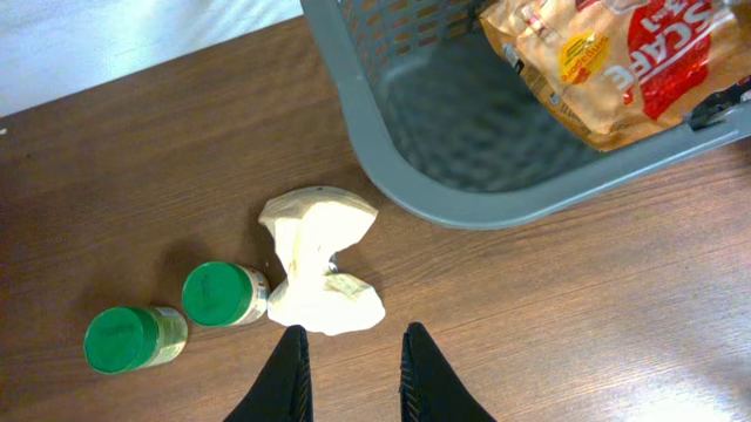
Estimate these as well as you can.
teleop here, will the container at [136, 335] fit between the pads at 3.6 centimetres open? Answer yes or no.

No.

